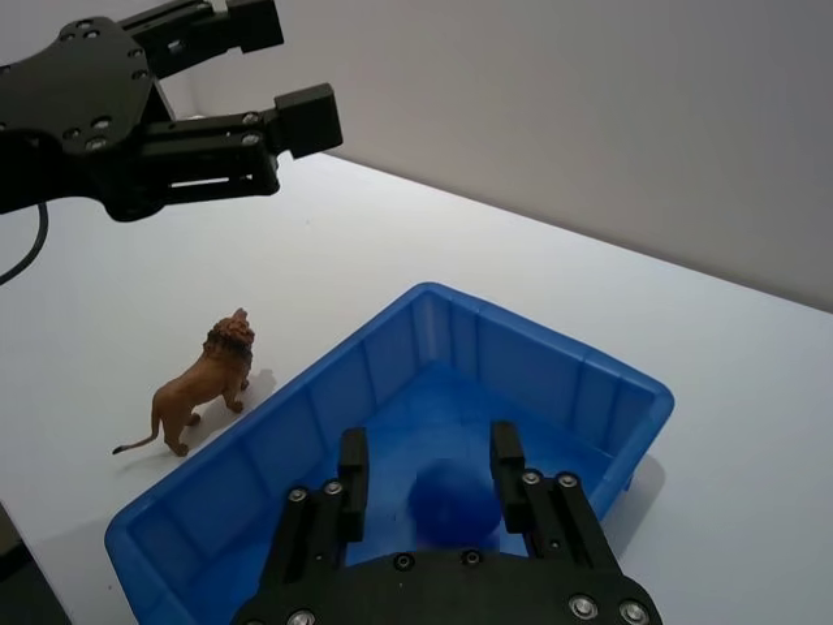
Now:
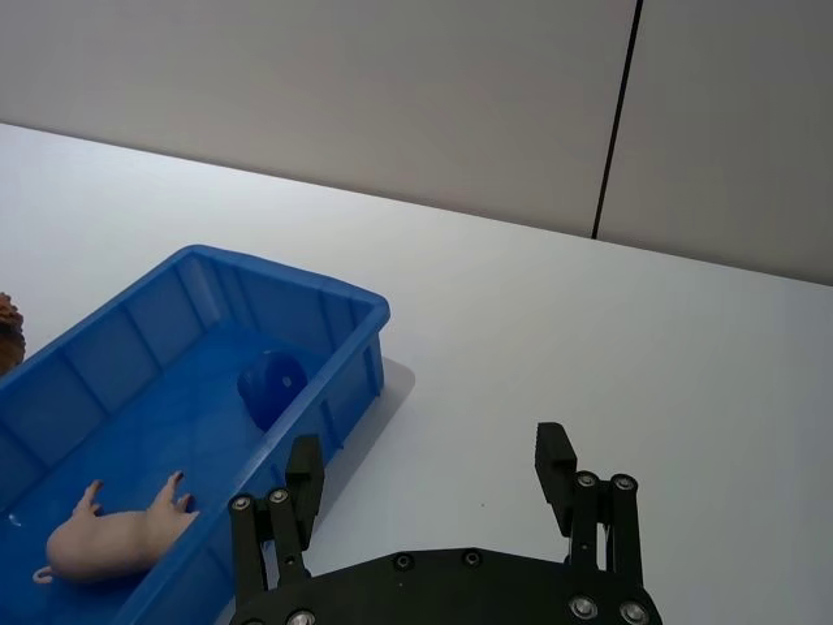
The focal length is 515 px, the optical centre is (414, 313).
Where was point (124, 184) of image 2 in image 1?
[324, 189]
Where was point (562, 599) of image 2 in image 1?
on the gripper
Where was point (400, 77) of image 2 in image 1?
[657, 113]
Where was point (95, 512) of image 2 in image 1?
hidden
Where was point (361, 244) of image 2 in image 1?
[580, 291]
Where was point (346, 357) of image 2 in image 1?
[632, 459]
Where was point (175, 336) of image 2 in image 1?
[394, 374]
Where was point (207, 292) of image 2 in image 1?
[432, 331]
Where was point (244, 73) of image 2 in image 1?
[468, 91]
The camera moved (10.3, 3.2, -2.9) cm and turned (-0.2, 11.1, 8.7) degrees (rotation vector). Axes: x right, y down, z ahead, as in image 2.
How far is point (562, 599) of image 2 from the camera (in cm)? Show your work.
Same point in image 1: it moves with the camera, so can't triangulate
Depth ≈ 9.9 cm
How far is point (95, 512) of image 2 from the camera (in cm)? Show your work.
Same point in image 1: hidden, so can't triangulate
Depth ≈ 27.6 cm
